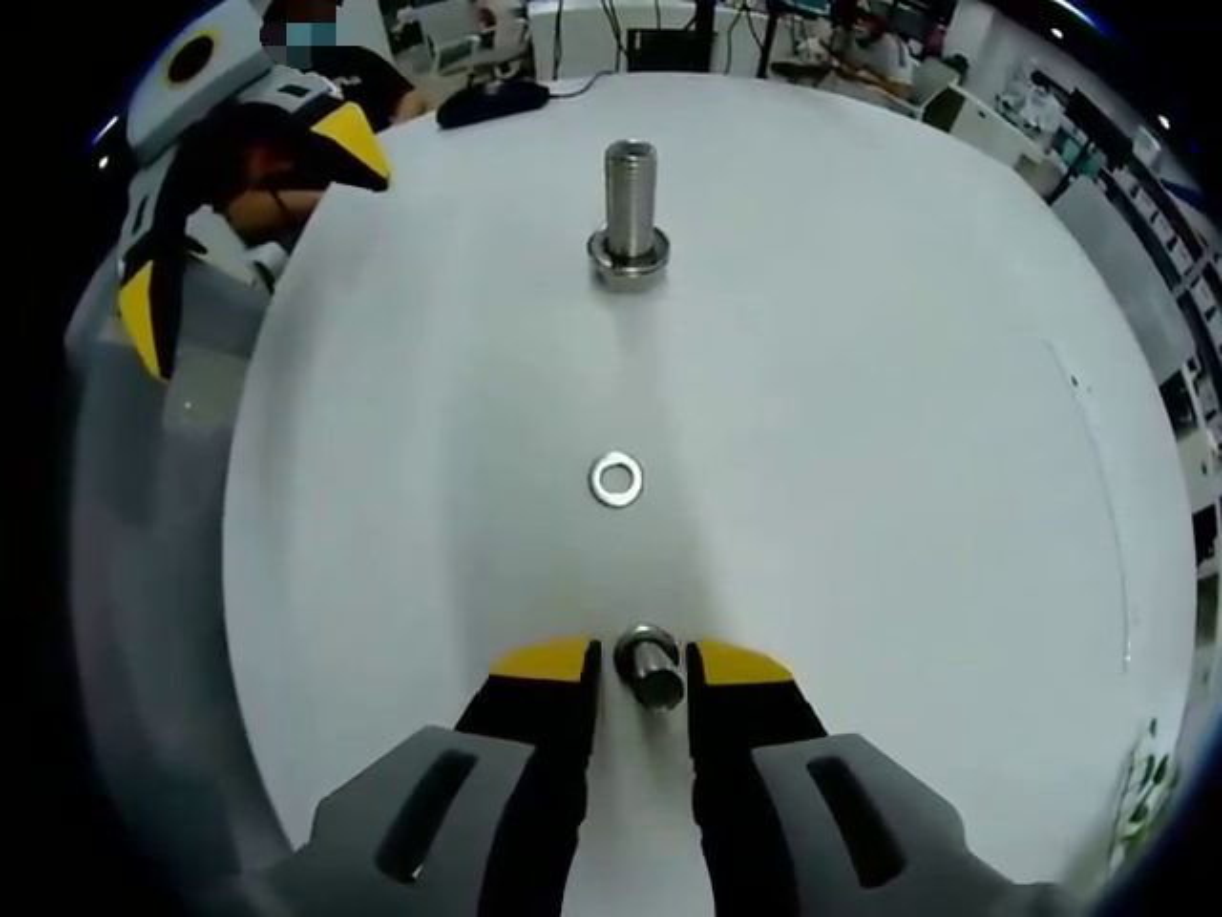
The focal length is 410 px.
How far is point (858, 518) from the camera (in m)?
0.135
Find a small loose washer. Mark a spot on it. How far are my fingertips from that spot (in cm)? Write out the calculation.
Where the fingertips would meet: pixel (637, 654), depth ≈ 12.5 cm
Small loose washer: pixel (615, 480), depth ≈ 14.1 cm
Ahead = object depth − fingertip depth = 14.1 − 12.5 = 1.6 cm
Right of the fingertips ≈ -0.7 cm
Down from the fingertips ≈ -5.8 cm
Distance = √(ahead² + right² + down²) = √(1.6² + (-0.7)² + (-5.8)²) = 6.1 cm
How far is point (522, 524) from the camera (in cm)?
13.6
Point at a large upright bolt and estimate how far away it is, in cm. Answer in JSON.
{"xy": [629, 213], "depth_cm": 13.3}
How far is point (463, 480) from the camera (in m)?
0.141
